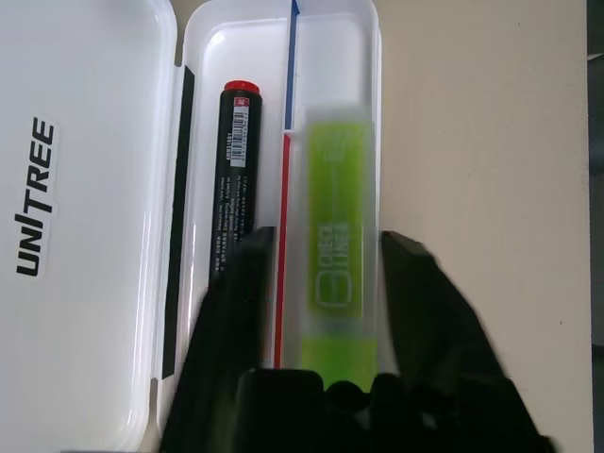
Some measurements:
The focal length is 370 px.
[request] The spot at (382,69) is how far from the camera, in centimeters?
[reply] 16.2
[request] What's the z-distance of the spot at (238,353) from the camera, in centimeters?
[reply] 7.7
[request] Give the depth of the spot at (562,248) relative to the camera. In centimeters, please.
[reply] 13.9
